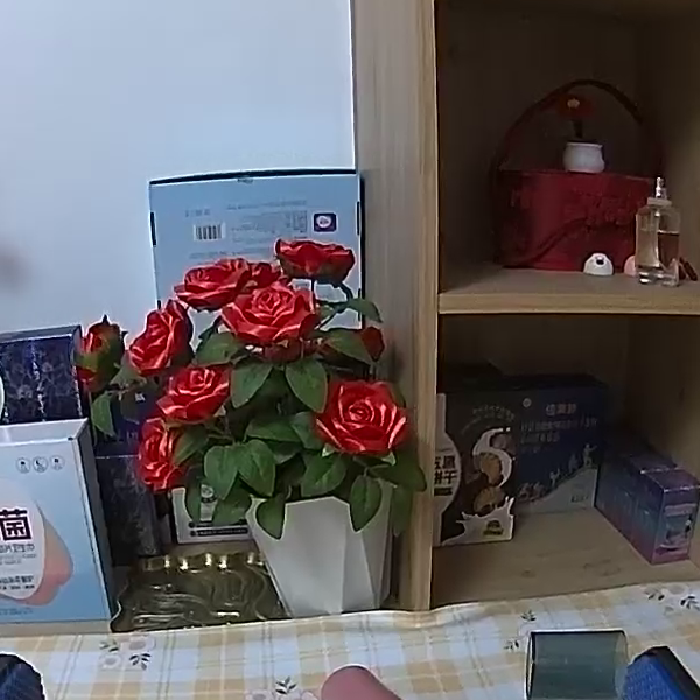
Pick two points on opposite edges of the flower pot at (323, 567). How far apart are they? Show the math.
Physical size ≈ 13.2 cm
Opposite edges: (265, 561), (387, 551)
Apparent size = sqrt((387 - 265)^2 + (561 - 551)^2) = 122 px
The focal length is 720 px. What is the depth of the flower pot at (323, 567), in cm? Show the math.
Depth = focal length * physical size / apparent size = 720 * 13.2 / 122 = 77.9 cm
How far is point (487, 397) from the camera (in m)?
0.923
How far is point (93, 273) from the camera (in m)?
0.966
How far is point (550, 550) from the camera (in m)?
0.961
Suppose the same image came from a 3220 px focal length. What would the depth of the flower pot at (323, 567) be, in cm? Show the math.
Depth = focal length * physical size / apparent size = 3220 * 13.2 / 122 = 348.4 cm
